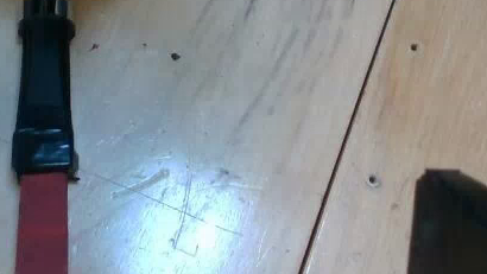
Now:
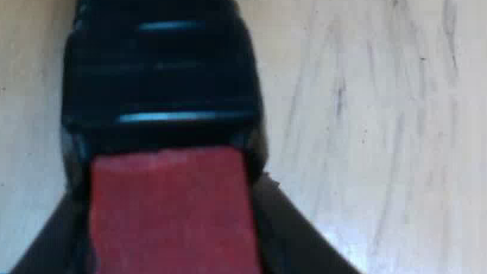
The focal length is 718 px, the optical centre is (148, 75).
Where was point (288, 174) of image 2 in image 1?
[191, 52]
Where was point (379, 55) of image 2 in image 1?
out of view
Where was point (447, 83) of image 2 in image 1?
[341, 16]
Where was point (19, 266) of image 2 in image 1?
on the gripper
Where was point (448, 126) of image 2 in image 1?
[329, 49]
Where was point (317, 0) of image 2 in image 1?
out of view
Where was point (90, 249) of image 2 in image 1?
on the gripper
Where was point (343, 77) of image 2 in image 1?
out of view
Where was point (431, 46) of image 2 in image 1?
out of view
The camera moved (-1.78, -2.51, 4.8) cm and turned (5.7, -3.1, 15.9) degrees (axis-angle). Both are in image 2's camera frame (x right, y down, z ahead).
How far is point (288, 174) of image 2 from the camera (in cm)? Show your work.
In image 1: (191, 52)
Lens distortion: small
With the camera's turn undone = (191, 52) rotated by (-5.7, 3.1, -15.9) degrees = (232, 106)
Parallax in y = 106 - 174 = -68 px
Pixels from centre = 106 - 75 = 31 px
Depth = (focal length * move down - pixels from centre * move ahead) / parallax = (718 * (-2.51) - 31 * 4.8) / (-68) = (-1802.18 - 148.8) / (-68) = -1950.98 / (-68) = 28.7 cm
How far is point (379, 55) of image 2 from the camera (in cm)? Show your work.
In image 1: out of view, so can't triangulate
Depth ~ 31.0 cm
